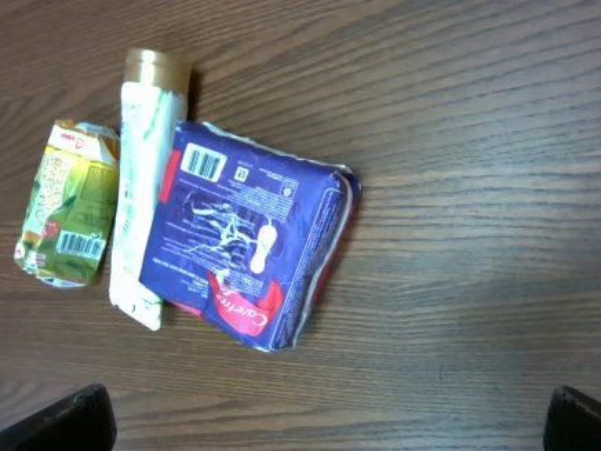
### how far from the packet near (72,206) are the gripper tips right now
Measure in inches. Answer in a sentence.
The distance from the fingertips to the packet near (72,206) is 13.5in.

